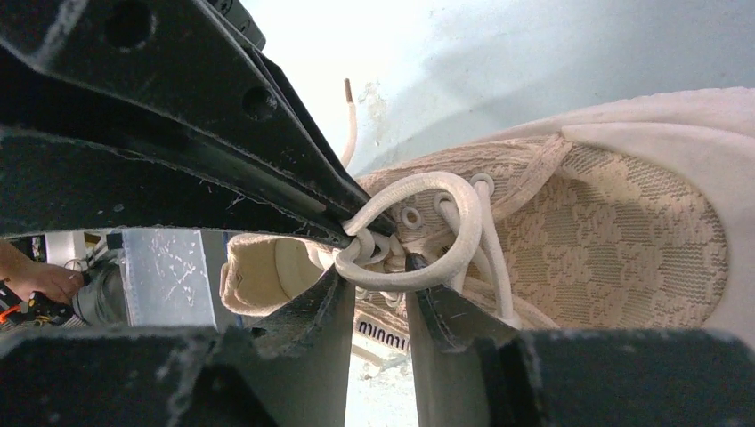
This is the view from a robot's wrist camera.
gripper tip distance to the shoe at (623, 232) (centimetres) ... 8.2
